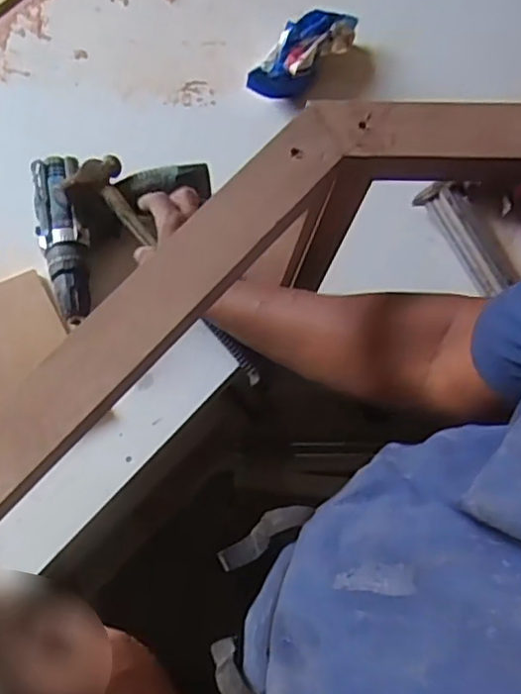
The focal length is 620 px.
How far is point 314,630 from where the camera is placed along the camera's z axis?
339mm

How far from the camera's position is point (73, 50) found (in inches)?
33.45

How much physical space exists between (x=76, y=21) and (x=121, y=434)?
0.57 meters

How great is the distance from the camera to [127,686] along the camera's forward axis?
37.6 centimetres

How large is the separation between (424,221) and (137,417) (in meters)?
0.43

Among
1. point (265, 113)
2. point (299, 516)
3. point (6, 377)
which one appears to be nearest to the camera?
point (299, 516)

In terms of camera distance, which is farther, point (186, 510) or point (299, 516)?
point (186, 510)

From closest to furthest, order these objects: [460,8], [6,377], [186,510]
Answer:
1. [6,377]
2. [460,8]
3. [186,510]

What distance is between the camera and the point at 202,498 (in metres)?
1.37

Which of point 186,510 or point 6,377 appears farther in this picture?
point 186,510

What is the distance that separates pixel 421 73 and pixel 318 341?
0.72 m

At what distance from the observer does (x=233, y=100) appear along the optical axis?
0.84m

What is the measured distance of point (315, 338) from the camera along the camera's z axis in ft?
1.72

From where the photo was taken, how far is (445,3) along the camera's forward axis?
3.420 feet

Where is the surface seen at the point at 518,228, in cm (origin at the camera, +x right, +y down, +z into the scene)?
(29.5, -12.9, 83.3)

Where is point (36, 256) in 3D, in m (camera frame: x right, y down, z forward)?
(-0.267, -0.099, 0.716)

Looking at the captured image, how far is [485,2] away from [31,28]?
0.65m

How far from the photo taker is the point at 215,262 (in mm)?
435

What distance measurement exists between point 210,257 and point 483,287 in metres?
0.45

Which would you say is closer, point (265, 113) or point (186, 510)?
point (265, 113)

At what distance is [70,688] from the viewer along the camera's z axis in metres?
0.36

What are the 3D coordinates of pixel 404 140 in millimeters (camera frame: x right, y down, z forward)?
(93, -137, 483)

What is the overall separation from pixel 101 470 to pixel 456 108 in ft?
1.45
